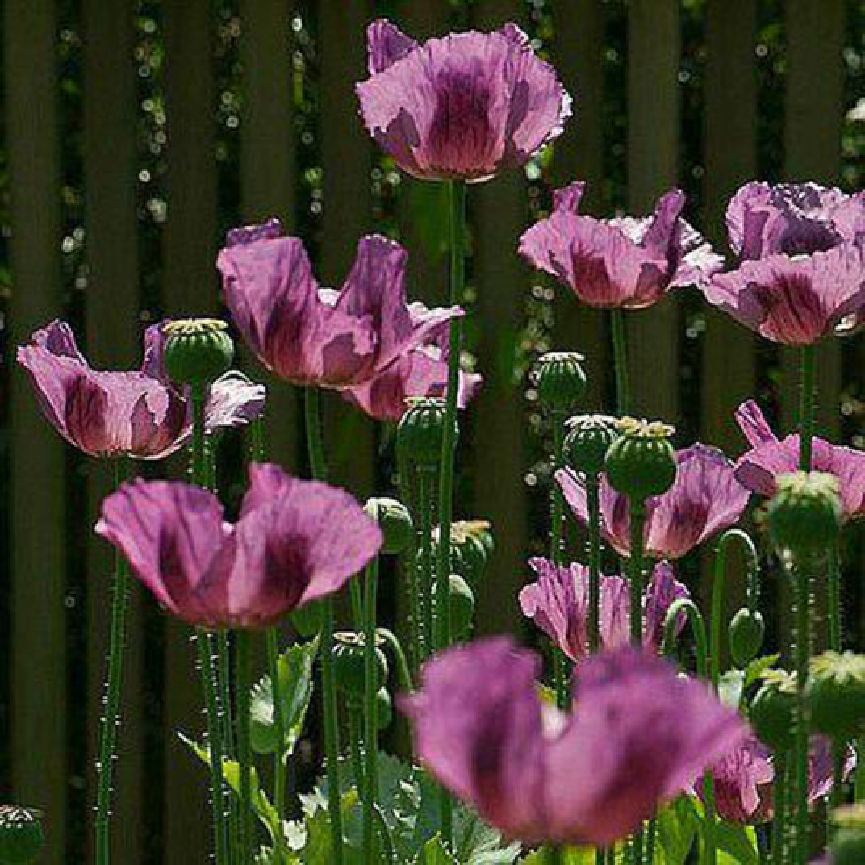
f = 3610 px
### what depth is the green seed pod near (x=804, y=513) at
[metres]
approx. 1.362 m

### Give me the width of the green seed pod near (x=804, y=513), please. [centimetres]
approx. 2.8 cm

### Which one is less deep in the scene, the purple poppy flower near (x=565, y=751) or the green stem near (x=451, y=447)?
the purple poppy flower

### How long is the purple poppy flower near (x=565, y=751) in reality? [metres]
approx. 0.099 m

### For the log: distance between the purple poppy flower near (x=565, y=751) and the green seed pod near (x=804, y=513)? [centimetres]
approx. 26.3 cm

